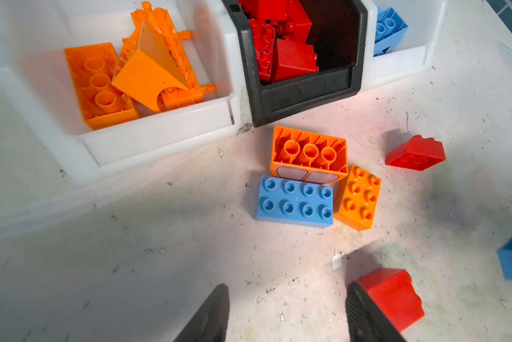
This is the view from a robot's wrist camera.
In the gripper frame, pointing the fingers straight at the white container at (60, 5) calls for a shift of 20 cm left and 12 cm up.
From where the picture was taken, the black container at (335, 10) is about 20 cm away.
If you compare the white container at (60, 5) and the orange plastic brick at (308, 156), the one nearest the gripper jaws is the orange plastic brick.
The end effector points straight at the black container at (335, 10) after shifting 5 cm right and 12 cm up.
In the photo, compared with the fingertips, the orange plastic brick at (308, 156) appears higher.
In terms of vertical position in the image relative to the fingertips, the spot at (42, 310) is further down.
